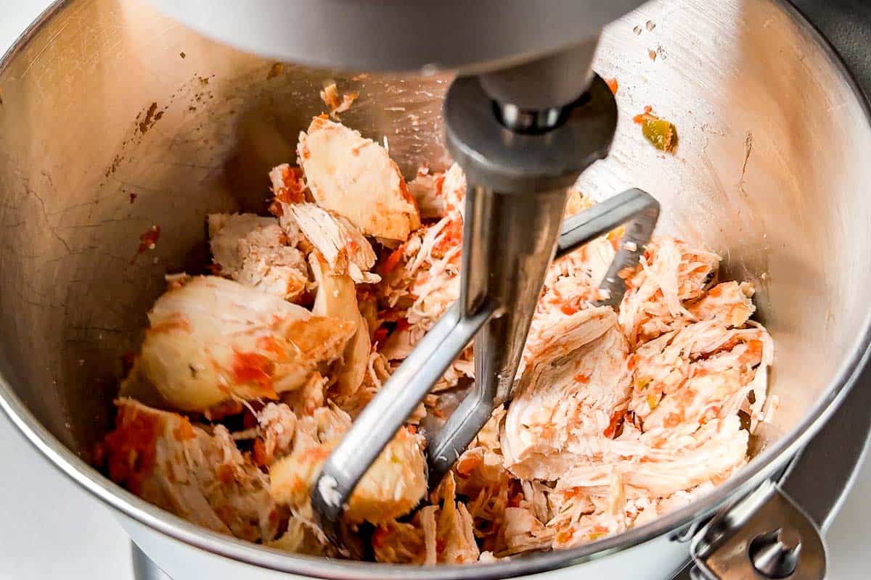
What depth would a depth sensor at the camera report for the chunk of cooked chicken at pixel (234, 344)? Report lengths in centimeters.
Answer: 34.6
